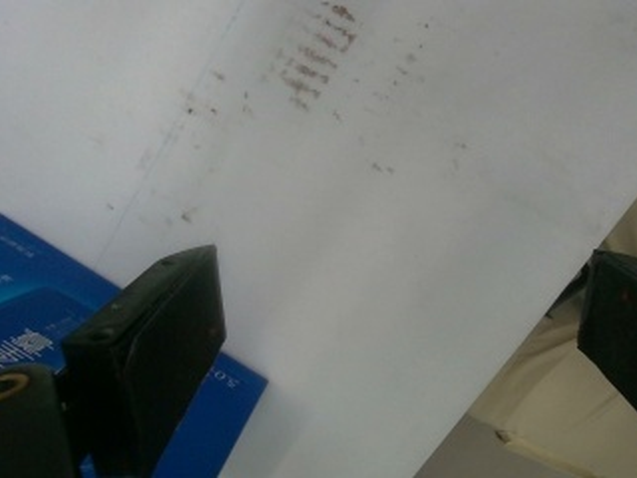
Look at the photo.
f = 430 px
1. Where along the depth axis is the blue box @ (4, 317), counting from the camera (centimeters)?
24.4 centimetres
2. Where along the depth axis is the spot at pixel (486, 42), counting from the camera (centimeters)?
28.5 centimetres
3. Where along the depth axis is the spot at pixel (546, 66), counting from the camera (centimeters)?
28.3 centimetres
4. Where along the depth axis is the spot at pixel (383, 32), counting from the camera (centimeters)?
29.0 centimetres
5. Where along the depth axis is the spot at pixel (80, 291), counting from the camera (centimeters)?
30.0 centimetres
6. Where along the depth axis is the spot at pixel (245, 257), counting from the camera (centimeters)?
32.9 centimetres
